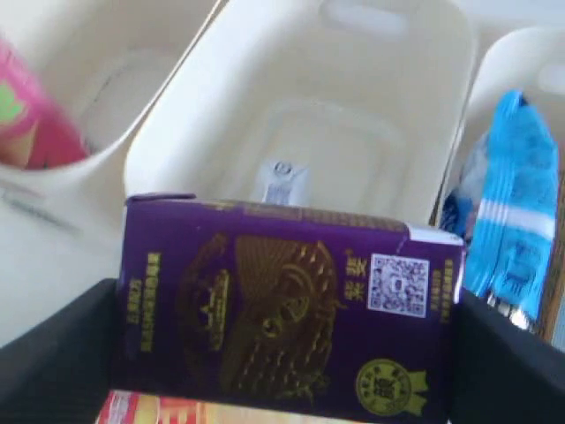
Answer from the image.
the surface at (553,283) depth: 30 centimeters
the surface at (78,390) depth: 8 centimeters
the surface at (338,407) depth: 6 centimeters
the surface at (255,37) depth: 36 centimeters
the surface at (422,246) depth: 9 centimeters
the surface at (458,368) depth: 9 centimeters
